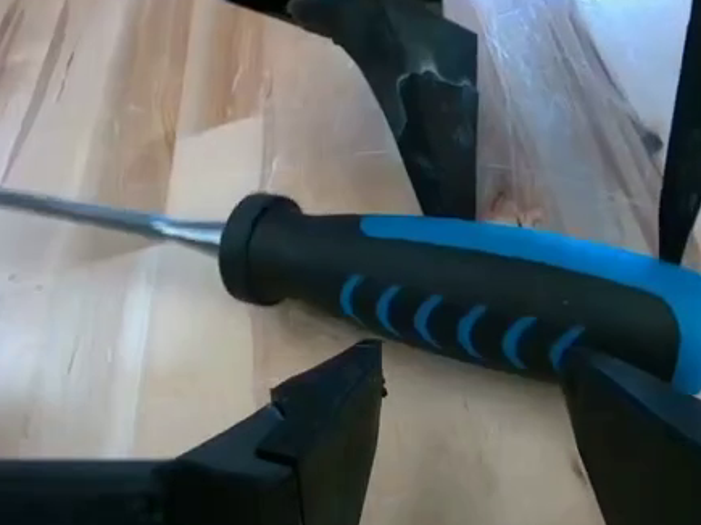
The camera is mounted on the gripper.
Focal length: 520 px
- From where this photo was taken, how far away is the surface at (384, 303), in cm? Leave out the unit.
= 11.7
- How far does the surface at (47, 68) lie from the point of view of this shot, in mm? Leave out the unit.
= 289
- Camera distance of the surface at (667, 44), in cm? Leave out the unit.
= 17.1
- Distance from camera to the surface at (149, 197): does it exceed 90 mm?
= yes
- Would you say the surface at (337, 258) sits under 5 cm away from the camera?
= no
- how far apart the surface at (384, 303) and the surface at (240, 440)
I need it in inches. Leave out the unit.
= 2.3
